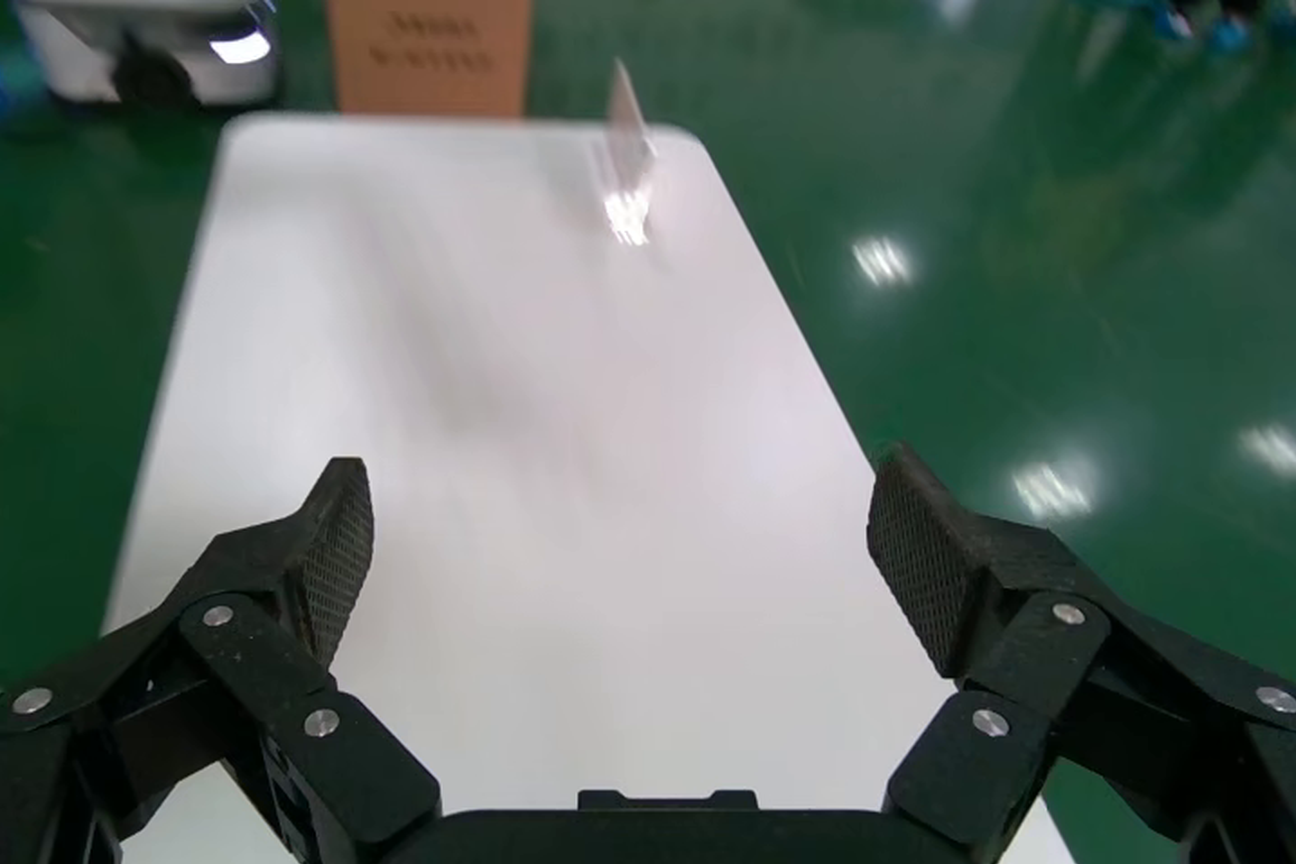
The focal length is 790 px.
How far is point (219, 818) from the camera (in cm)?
46.2
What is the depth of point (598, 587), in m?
0.574
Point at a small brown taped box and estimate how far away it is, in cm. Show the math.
Location: (428, 55)
Edge pixels: (334, 58), (527, 58)
Span in the image = 527 - 334 = 193 px
Physical span: about 28.2 cm
Depth = focal length * physical span / span in the image = 790 * 28.2 / 193 = 115.4 cm
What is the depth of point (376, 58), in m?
1.139
